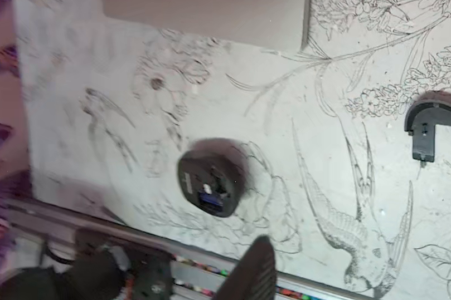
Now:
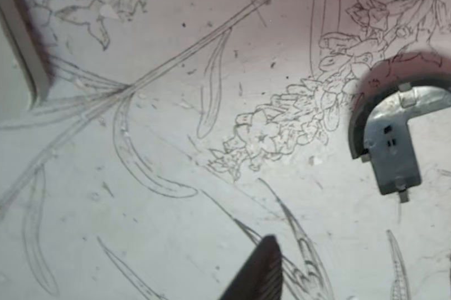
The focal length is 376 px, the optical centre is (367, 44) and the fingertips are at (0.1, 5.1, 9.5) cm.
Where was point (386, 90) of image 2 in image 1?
[428, 104]
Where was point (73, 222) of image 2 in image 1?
[287, 106]
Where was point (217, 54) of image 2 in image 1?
[366, 59]
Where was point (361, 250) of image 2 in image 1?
[394, 184]
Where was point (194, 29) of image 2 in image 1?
[361, 45]
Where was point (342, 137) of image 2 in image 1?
[403, 119]
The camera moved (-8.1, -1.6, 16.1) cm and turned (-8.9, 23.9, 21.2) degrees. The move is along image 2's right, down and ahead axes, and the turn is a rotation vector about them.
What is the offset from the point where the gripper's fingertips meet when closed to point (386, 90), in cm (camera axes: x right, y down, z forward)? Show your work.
Same point in image 1: (428, 104)
Lens distortion: small
With the camera's turn undone = (428, 104) rotated by (8.9, -23.9, -21.2) degrees = (279, 49)
Shift in x = 279 - 386 = -107 px
Pixels from centre = 279 - 367 = -88 px
Depth = (focal length × move right - pixels from centre × move ahead) / shift = (376 × (-8.1) - (-88) × 16.1) / (-107) = (-3045.6 - (-1416.8)) / (-107) = -1628.8 / (-107) = 15.2 cm
Right of the camera = (x - centre x) × depth / focal length = (386 - 367) × 15.2 / 376 = 0.8 cm
Down from the camera = (y - centre y) × depth / focal length = (90 - 44) × 15.2 / 376 = 1.9 cm
Offset = (right, down, depth) - fingertips = (0.8, 1.9, 15.2) - (0.1, 5.1, 9.5) = (0.7, -3.2, 5.7) cm
Is that point where the fingertips would close? no
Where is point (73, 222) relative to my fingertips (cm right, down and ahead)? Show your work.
Same point in image 1: (287, 106)
Lens distortion: small
With the camera's turn undone = (287, 106) rotated by (8.9, -23.9, -21.2) degrees = (127, 114)
Shift in y = 114 - 222 = -108 px
Pixels from centre = 114 - 44 = 70 px
Depth = (focal length × move down - pixels from centre × move ahead) / shift = (376 × (-1.6) - 70 × 16.1) / (-108) = (-601.6 - 1127) / (-108) = -1728.6 / (-108) = 16.0 cm
Right of the camera ≈ -12.5 cm
Down from the camera ≈ 7.1 cm
Offset = (right, down, depth) - fingertips = (-12.5, 7.1, 16.0) - (0.1, 5.1, 9.5) = (-12.6, 2.0, 6.5) cm
Is that point where the fingertips would close? no
